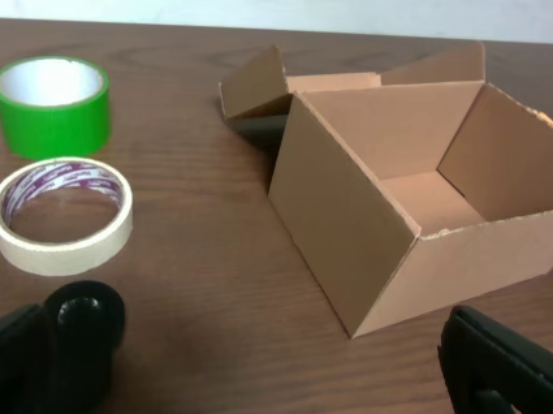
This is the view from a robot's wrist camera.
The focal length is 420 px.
The gripper must shift which way to line up with the box at (364,225), left or right? Answer: Right.
I need the approach-axis distance from the fingertips to the box at (364,225). Report lengths in cm. Answer: Around 12.8 centimeters.
